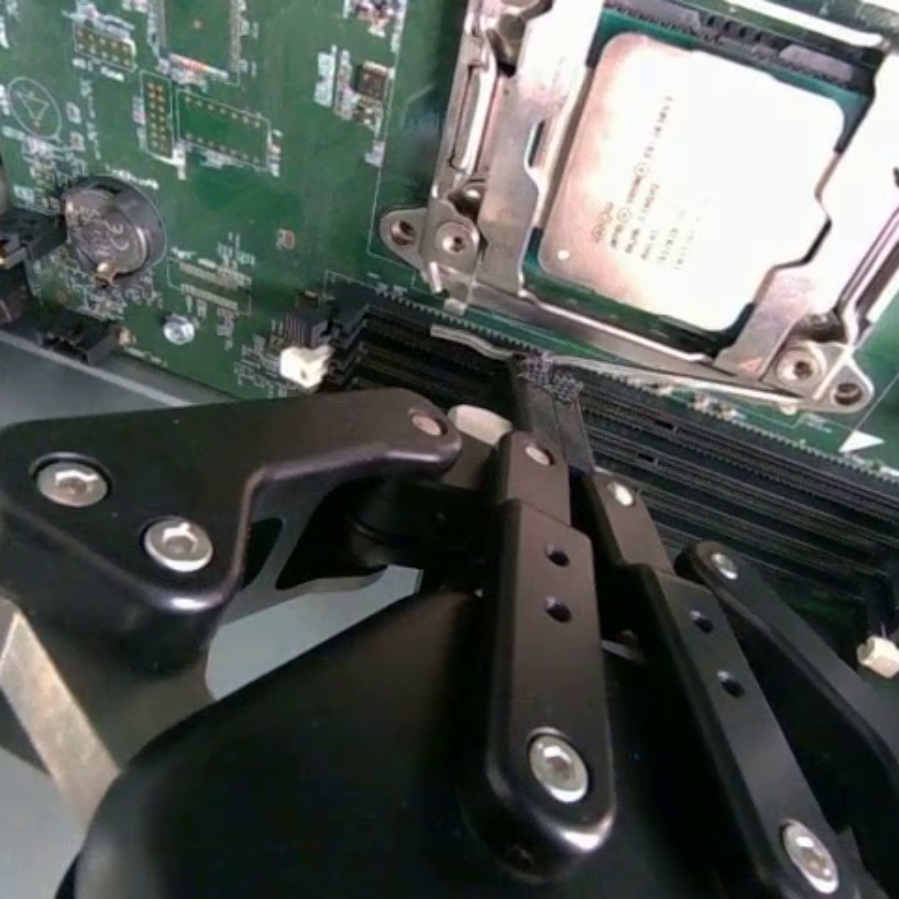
**Question:** Can I get the width of the print-topped cpu (millimetres)?
**Answer:** 43

**Question:** Depth of the cpu cover from the viewer (millimetres)?
**Answer:** 130

